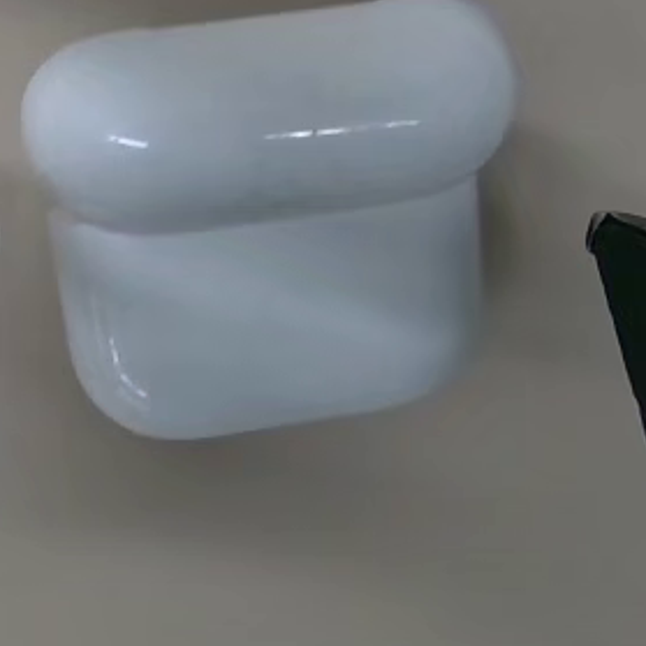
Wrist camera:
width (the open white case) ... 5 cm
